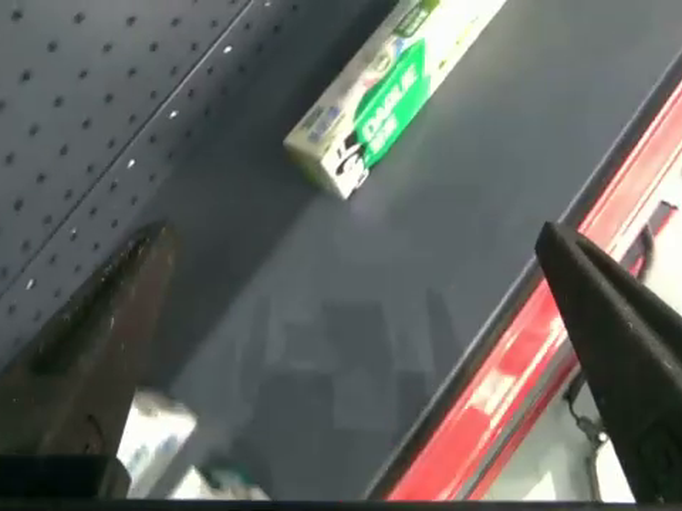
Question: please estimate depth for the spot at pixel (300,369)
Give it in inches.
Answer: 11.2 in

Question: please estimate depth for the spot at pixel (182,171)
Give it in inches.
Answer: 14.9 in

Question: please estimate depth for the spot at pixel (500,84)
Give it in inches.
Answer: 13.1 in

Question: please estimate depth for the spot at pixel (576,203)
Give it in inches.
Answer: 11.3 in

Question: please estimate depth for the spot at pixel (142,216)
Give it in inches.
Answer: 14.6 in

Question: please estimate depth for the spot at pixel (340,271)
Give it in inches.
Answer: 12.1 in

